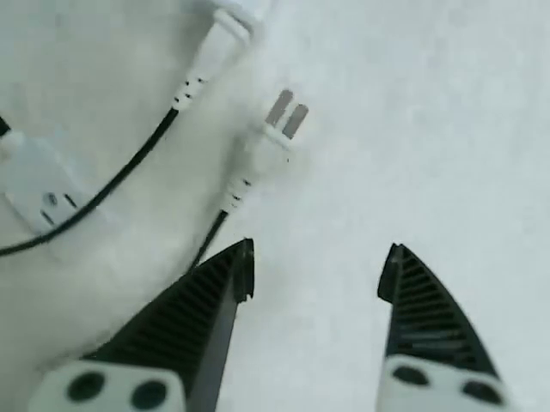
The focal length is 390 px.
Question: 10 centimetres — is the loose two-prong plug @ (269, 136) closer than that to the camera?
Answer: No

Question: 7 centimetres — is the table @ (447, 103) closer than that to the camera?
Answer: No

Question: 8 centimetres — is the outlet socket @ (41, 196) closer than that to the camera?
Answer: No

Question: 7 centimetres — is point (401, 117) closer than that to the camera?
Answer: No

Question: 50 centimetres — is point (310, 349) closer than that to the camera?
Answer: Yes

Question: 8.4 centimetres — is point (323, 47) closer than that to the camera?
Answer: No

